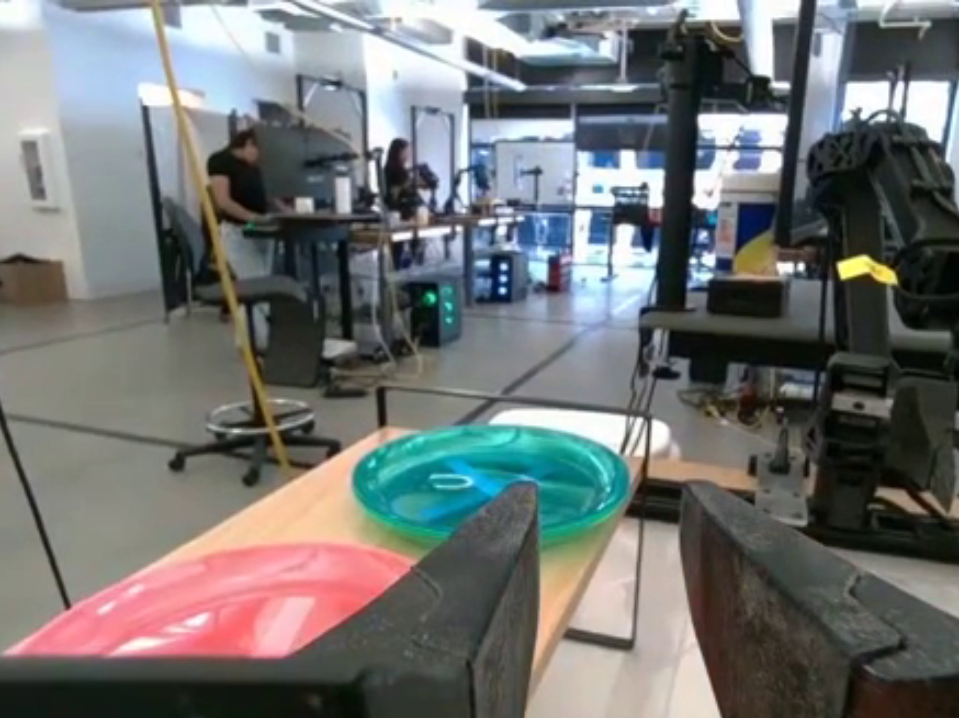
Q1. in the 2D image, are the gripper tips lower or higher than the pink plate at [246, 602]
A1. Higher

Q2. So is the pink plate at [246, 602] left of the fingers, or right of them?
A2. Left

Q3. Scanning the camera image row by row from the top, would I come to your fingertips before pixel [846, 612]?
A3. Yes

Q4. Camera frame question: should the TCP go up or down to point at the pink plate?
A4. Down

